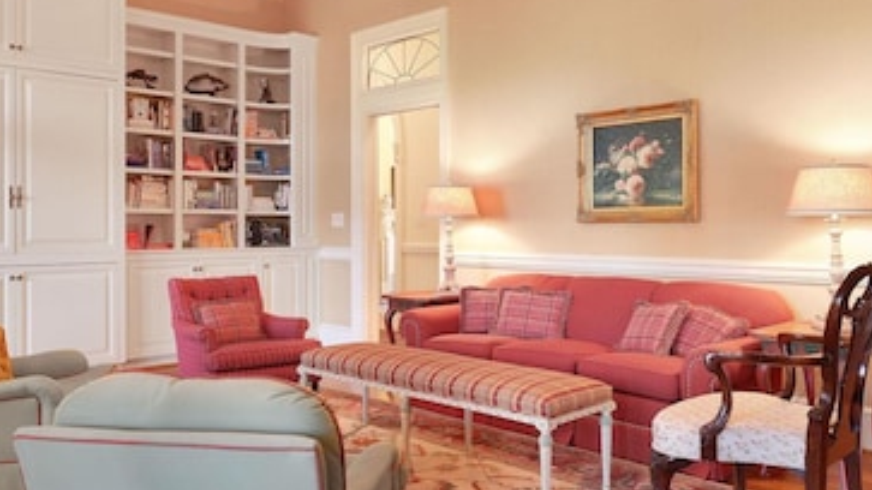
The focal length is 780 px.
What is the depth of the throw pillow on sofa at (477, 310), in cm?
516.8
